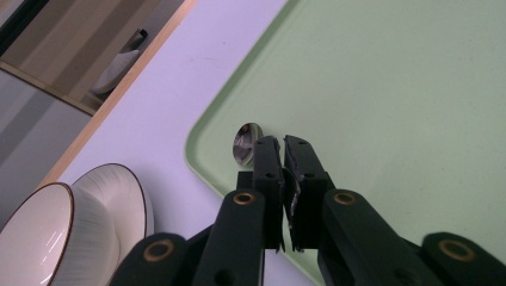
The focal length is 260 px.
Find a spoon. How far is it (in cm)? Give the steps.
Position in the image: (247, 143)
Edges: (238, 163), (253, 123)
Size in pixels = √((253 − 238)² + (163 − 123)²) = 43 px
Real size ≈ 3.6 cm
Distance from the camera = focal length × real size ÷ size in pixels = 260 × 3.6 ÷ 43 = 21.8 cm
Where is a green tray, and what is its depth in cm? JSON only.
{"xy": [418, 89], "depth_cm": 17.6}
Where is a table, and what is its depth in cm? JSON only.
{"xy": [179, 76], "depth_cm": 33.5}
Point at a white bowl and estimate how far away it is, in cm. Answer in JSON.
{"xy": [30, 237], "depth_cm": 23.2}
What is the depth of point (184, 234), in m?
0.222
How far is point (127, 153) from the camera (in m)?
0.317
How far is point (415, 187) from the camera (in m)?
0.152
